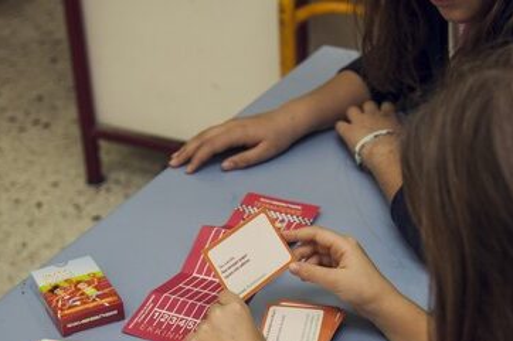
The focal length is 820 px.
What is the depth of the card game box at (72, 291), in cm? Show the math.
Endpoints: (45, 307), (114, 286)
Physical span ≈ 8.7 cm
Span in pixels = √((114 - 45)² + (307 - 286)²) = 72 px
Distance = focal length × physical span / span in pixels = 820 × 8.7 / 72 = 99.1 cm
